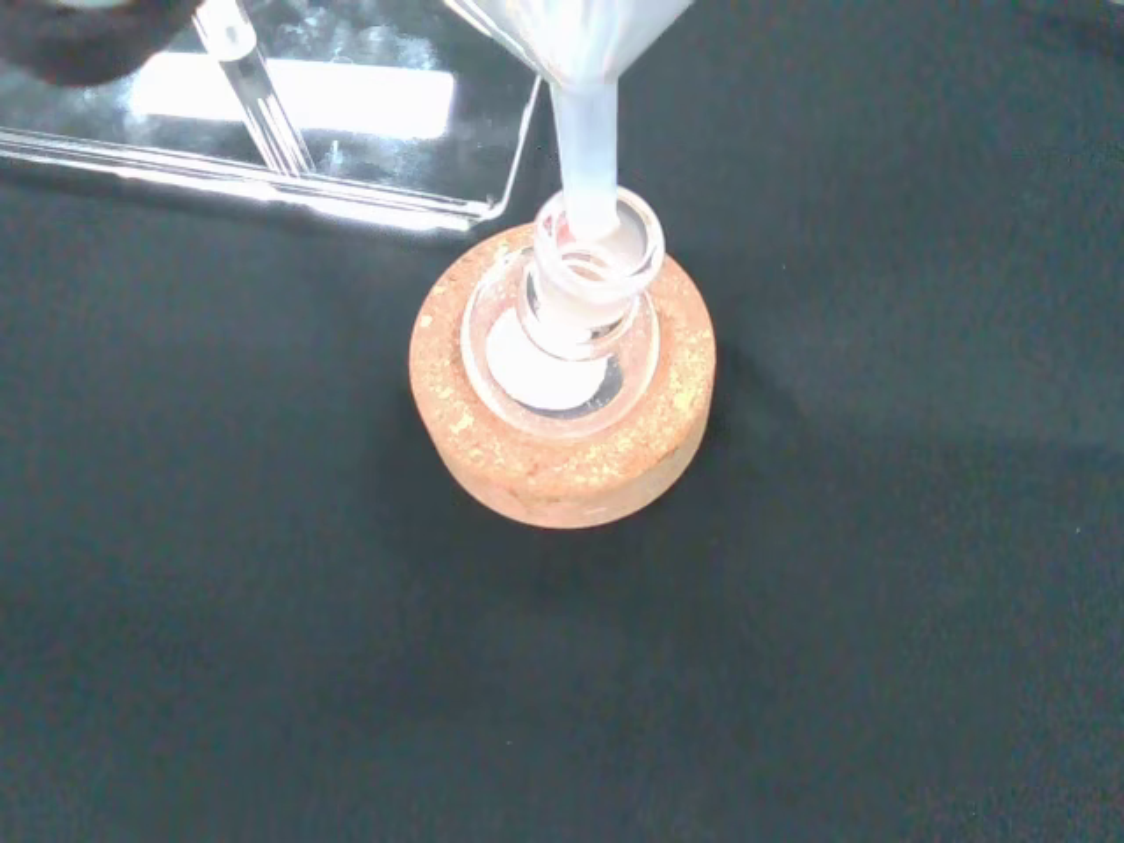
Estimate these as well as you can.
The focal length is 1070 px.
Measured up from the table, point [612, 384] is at 32 millimeters.
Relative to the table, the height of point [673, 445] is 30 millimeters.
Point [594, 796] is 0 millimeters above the table.
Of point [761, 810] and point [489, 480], point [489, 480] is higher.
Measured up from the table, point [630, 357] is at 33 millimeters.
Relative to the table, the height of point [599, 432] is 30 millimeters.
